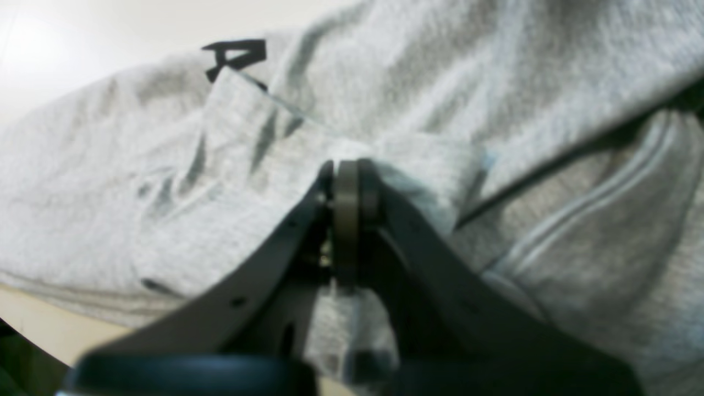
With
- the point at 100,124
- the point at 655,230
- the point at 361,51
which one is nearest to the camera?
the point at 655,230

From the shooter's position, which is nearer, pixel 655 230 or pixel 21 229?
pixel 655 230

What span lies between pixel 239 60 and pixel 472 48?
116 millimetres

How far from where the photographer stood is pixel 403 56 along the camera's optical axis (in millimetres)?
127

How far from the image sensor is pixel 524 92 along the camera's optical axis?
0.114 metres

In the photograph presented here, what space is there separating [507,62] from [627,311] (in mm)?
99

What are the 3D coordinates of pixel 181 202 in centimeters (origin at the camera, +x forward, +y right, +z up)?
(16.3, -9.3, -0.2)

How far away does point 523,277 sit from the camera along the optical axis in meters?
0.108

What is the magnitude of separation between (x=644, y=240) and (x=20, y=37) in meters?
0.426

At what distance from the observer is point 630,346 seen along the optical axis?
103 millimetres

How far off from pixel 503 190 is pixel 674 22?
0.079m

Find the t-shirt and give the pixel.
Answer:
[109,182]

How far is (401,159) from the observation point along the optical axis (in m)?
0.115

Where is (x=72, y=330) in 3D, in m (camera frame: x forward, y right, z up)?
(0.196, -0.185, -0.087)

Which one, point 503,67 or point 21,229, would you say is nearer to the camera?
point 503,67

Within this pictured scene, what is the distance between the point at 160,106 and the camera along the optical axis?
0.586ft

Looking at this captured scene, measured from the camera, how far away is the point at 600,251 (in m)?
0.102

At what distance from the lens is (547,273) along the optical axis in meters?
0.106
